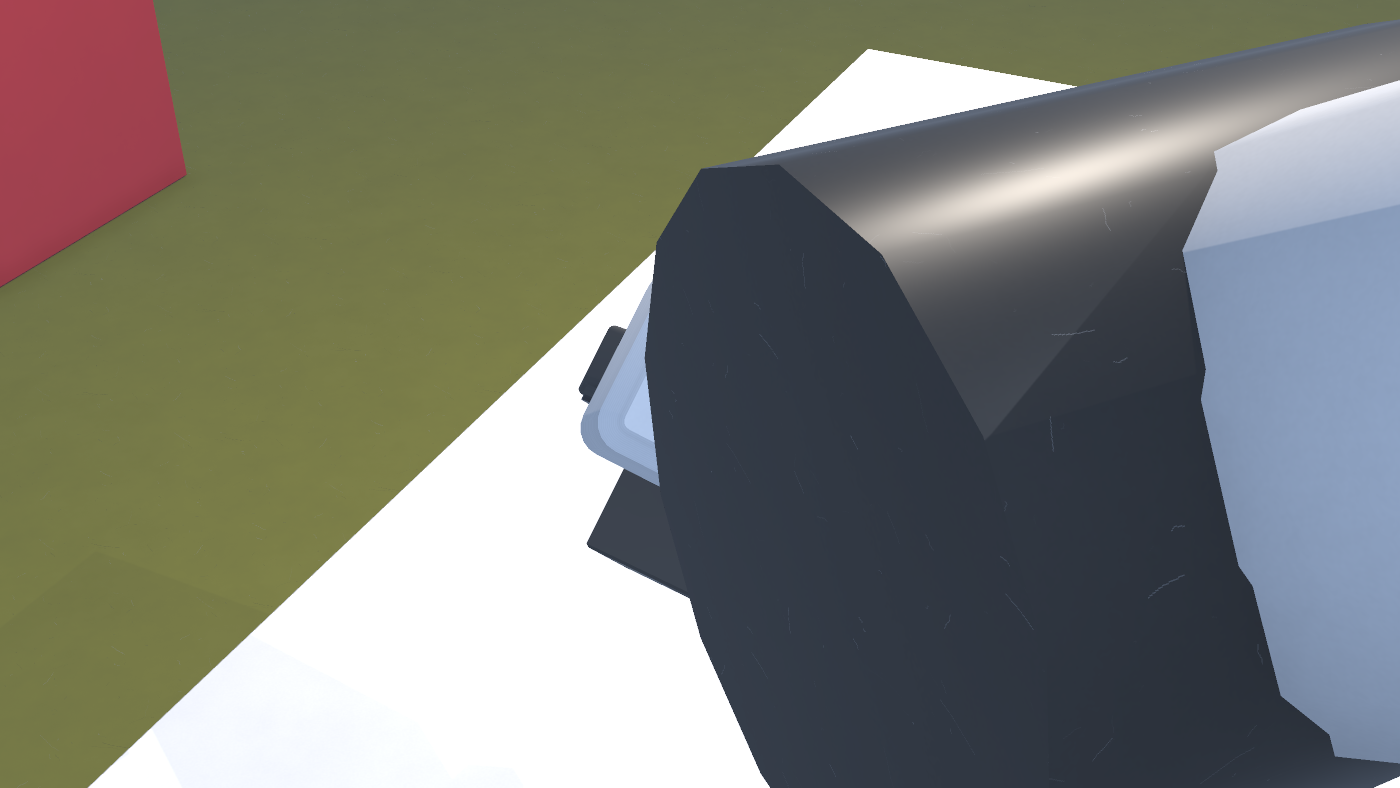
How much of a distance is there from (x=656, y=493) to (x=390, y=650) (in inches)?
6.48

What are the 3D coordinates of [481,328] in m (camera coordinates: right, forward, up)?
(-0.269, 2.051, 0.081)

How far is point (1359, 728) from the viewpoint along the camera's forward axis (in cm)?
17.8

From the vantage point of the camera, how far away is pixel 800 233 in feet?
0.619

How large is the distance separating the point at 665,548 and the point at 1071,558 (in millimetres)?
299

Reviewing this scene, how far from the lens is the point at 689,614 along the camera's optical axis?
599 millimetres

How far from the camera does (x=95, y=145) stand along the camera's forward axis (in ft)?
7.287

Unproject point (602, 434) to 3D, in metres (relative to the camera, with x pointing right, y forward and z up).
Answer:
(-0.021, 0.353, -0.009)

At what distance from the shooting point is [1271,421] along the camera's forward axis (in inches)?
6.48

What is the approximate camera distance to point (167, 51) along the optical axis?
109.63 inches

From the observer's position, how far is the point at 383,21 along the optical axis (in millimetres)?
2892

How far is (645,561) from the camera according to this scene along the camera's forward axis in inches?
18.11

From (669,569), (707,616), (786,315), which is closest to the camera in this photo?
(786,315)

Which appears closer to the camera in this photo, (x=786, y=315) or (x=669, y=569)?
(x=786, y=315)

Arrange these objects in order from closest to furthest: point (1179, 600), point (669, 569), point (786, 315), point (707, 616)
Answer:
1. point (1179, 600)
2. point (786, 315)
3. point (707, 616)
4. point (669, 569)

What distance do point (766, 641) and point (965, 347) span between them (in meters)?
0.075

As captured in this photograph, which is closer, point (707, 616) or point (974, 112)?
point (974, 112)

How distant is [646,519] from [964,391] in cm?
30.4

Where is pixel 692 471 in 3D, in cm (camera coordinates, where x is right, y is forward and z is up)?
(-0.1, 24.0, -1.1)

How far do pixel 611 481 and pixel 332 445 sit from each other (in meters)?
1.240

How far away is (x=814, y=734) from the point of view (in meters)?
0.222

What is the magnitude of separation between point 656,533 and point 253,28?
2.609 meters
